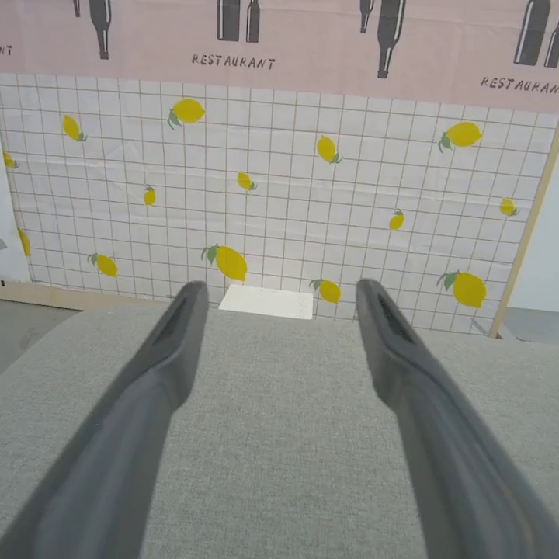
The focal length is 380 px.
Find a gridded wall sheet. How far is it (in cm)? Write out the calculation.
Location: (148, 189)
Endpoints: (8, 176), (524, 224)
Size in the image = sqrt((524 - 8)^2 + (224 - 176)^2) = 518 px
Real size ≈ 126.0 cm
Depth = focal length * real size / size in the image = 380 * 126.0 / 518 = 92.4 cm
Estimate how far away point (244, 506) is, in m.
0.234
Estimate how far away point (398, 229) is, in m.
0.890
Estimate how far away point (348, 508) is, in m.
0.234
